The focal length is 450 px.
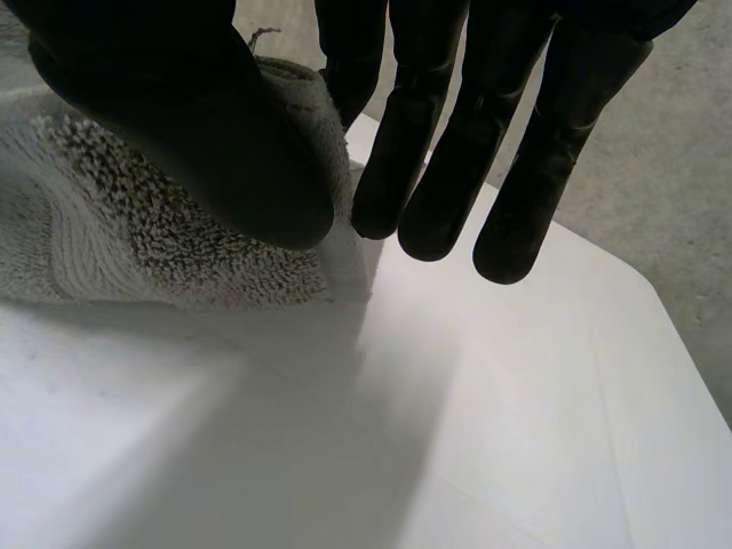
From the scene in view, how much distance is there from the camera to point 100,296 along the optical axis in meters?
0.178

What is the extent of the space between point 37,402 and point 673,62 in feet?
2.257

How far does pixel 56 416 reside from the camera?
144 mm

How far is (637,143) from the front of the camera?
0.583 metres

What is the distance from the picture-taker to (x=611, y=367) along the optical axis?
13.58 inches

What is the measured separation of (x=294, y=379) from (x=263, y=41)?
2.155ft

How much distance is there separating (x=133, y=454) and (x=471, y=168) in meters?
0.139

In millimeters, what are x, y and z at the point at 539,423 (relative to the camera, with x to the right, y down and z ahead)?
(99, 85, 250)

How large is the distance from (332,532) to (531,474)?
11.3 cm

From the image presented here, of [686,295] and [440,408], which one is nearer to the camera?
[440,408]

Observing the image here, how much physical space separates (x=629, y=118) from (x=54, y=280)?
25.48 inches

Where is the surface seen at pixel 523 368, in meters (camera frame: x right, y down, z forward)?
(0.103, 0.063, 0.287)

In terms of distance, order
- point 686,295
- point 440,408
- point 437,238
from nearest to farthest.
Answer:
1. point 437,238
2. point 440,408
3. point 686,295

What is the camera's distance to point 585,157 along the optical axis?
0.610 meters

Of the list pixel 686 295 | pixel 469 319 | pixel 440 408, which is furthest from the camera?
pixel 686 295

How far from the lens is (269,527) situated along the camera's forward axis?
5.68 inches

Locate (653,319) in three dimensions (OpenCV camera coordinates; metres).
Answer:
(0.318, 0.053, 0.487)

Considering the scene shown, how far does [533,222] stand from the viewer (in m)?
0.118

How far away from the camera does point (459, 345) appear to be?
0.899 feet

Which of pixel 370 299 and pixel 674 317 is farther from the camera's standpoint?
pixel 674 317

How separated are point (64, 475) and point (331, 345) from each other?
4.76 inches

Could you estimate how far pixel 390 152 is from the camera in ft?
0.462

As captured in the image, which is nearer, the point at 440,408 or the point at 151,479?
the point at 151,479
